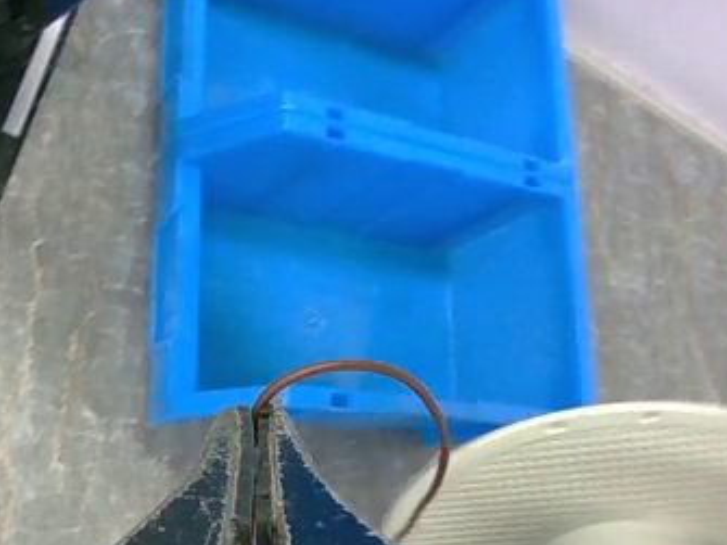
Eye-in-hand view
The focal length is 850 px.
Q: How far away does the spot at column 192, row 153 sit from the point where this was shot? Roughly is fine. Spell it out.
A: Forty-six centimetres.
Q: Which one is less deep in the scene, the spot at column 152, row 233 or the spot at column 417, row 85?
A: The spot at column 152, row 233.
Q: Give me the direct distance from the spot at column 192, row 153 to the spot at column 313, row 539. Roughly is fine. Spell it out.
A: Thirty-nine centimetres.
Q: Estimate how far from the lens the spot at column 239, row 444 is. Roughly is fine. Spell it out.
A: Thirteen centimetres.
